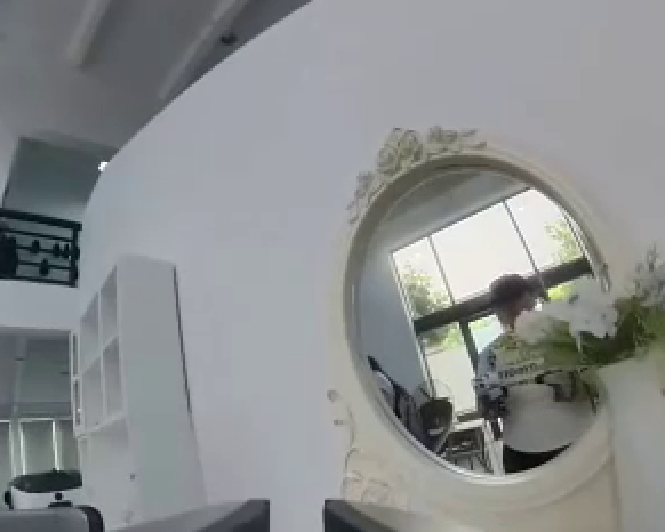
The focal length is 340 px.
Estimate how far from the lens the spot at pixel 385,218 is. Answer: 72.9 centimeters.
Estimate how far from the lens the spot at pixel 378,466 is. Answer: 58.0 centimeters.
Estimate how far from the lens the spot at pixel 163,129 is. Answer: 186.8 centimeters.
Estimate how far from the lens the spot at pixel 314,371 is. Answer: 76.5 centimeters.
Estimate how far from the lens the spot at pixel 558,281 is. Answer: 50.1 centimeters.
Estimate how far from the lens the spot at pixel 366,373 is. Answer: 66.1 centimeters.
